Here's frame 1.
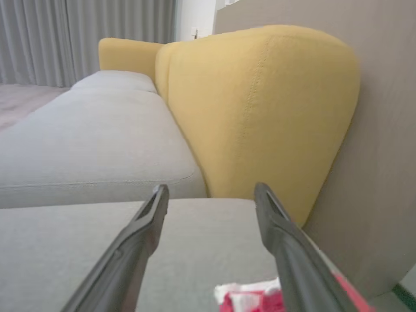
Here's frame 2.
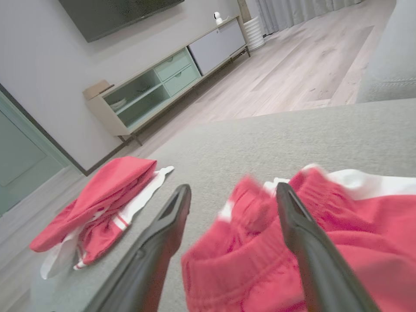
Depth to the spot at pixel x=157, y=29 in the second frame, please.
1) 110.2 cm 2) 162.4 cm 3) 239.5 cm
3
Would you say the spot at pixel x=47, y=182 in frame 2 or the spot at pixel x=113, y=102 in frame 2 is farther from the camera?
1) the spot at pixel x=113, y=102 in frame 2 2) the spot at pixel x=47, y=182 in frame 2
2
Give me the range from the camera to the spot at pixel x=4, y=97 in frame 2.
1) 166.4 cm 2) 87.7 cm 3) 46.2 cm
1
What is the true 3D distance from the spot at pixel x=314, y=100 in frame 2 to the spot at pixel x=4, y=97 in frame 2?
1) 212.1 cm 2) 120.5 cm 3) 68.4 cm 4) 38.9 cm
1
